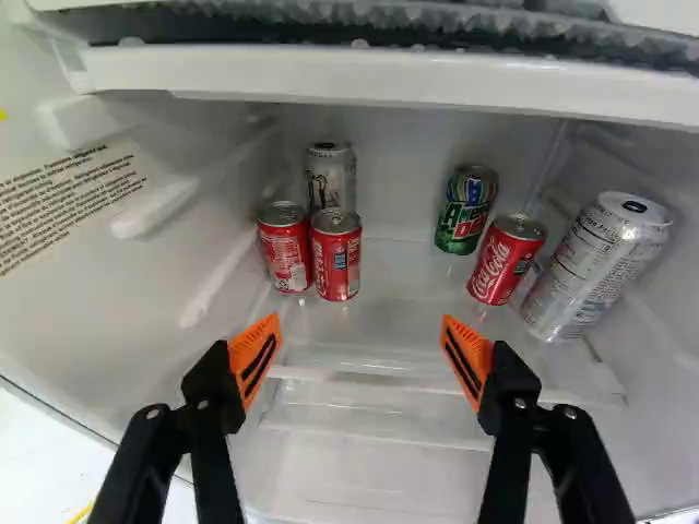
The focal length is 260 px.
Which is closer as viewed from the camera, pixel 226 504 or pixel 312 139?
pixel 226 504

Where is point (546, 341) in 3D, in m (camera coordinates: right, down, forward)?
(0.207, 0.075, 0.285)

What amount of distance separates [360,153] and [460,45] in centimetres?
28.6

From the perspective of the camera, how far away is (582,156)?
31.0cm

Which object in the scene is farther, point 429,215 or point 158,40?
point 429,215

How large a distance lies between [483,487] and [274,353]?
1.624ft

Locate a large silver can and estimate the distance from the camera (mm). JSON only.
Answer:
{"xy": [596, 265], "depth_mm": 220}

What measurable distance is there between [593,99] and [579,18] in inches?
1.22

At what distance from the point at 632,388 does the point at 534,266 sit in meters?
0.140

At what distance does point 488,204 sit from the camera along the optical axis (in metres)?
0.345

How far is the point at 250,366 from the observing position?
0.472 ft

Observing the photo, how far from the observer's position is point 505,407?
4.43 inches

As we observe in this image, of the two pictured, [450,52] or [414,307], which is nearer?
[450,52]

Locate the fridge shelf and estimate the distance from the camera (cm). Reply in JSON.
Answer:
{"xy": [405, 310], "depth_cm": 40.3}

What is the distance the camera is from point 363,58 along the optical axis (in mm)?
99

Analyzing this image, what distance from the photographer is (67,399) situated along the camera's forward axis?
0.412ft

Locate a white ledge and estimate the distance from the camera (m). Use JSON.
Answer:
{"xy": [362, 79], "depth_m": 0.104}

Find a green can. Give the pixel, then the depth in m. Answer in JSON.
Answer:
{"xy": [466, 211], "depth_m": 0.350}

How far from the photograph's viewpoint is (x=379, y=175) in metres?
0.390

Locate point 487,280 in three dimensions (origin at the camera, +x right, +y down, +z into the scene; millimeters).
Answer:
(152, 8, 307)

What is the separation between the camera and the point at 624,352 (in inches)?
9.59
